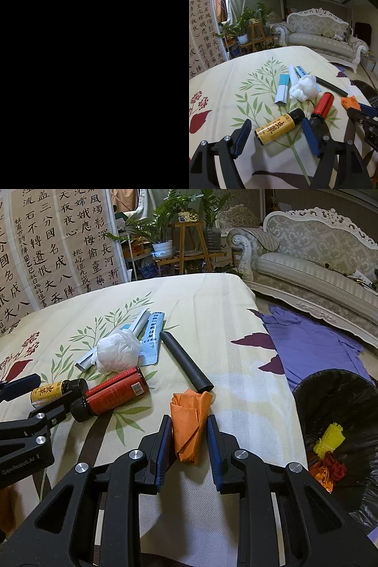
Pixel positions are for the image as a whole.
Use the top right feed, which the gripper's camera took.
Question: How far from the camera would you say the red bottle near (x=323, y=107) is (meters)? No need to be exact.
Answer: Approx. 0.12 m

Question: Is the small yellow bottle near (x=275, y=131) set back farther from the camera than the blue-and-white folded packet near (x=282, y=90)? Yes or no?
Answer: No

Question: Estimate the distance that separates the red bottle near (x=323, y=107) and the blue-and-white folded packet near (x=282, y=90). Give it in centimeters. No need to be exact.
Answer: Approx. 8 cm

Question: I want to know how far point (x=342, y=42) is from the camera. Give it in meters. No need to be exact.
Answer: Approx. 1.16 m

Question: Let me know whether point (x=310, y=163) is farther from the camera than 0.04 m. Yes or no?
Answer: Yes

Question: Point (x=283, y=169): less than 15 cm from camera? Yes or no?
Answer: Yes

